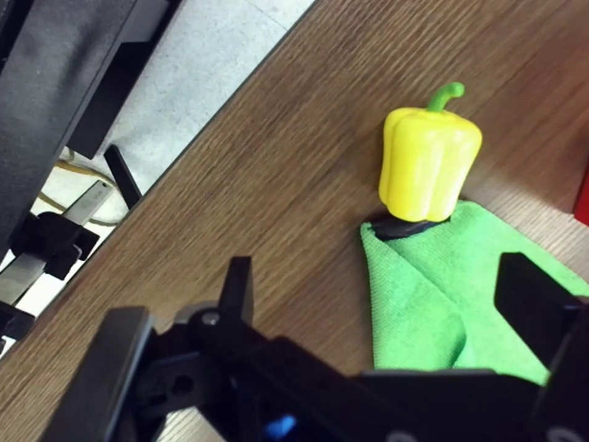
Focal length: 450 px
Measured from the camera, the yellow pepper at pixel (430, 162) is 23.3 cm away.
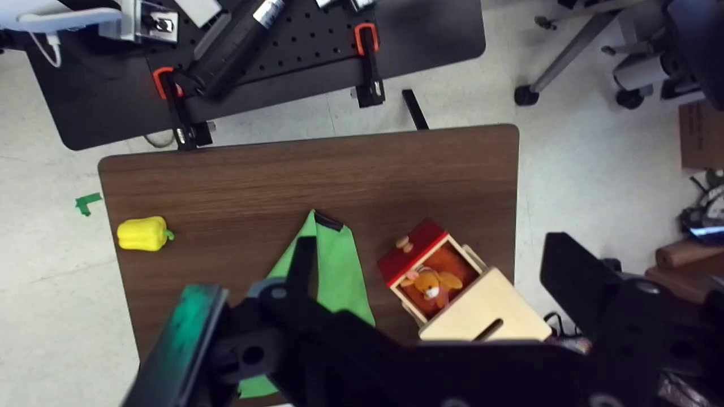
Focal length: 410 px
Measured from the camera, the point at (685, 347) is 11.4 cm away.
